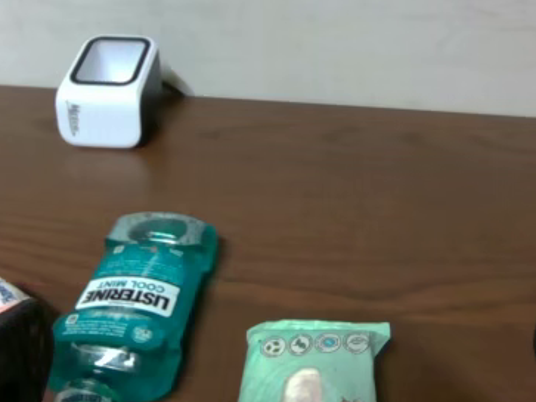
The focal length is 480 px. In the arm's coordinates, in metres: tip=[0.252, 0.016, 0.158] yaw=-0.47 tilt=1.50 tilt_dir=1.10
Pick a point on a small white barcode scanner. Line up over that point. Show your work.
Small white barcode scanner: at (110, 87)
Going straight down, the gripper lands: below the image
Error right in the image ≈ -0.176 m
Error up in the image ≈ 0.390 m
Image right, in the arm's axes = (cos(yaw), sin(yaw)) = (cos(-0.47), sin(-0.47)) = (0.892, -0.453)
Image up, in the arm's axes = (-sin(yaw), cos(yaw)) = (0.453, 0.892)
Move = error right × image right + error up × image up = -0.176 × (0.892, -0.453) + 0.390 × (0.453, 0.892) = (0.020, 0.428) m
Target = tip + move = (0.252, 0.016) + (0.020, 0.428) = (0.272, 0.444) m
Distance to move = √(0.020² + 0.428²) = 0.428 m
Already lined up (within 0.02 m)? 0.428 ≥ 0.02, so no
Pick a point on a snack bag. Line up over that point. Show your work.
Snack bag: at (307, 386)
Going straight down, the gripper lands: below the image
Error right in the image ≈ 0.011 m
Error up in the image ≈ 0.086 m
Image right, in the arm's axes = (cos(yaw), sin(yaw)) = (cos(-0.47), sin(-0.47)) = (0.892, -0.453)
Image up, in the arm's axes = (-sin(yaw), cos(yaw)) = (0.453, 0.892)
Move = error right × image right + error up × image up = 0.011 × (0.892, -0.453) + 0.086 × (0.453, 0.892) = (0.049, 0.072) m
Target = tip + move = (0.252, 0.016) + (0.049, 0.072) = (0.301, 0.088) m
Distance to move = √(0.049² + 0.072²) = 0.087 m
Already lined up (within 0.02 m)? 0.087 ≥ 0.02, so no
